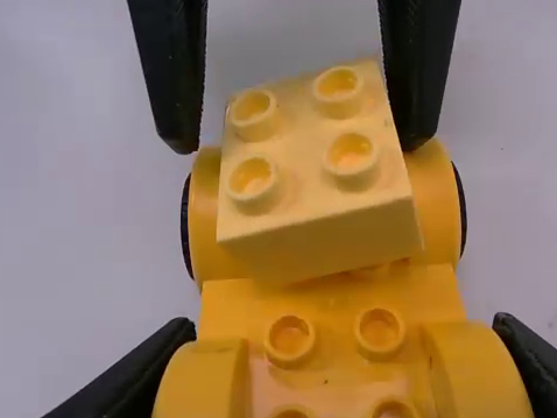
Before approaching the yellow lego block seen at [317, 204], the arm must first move 0 centimetres to the left and 4 centimetres up.
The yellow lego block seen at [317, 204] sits 7 centimetres from the camera.
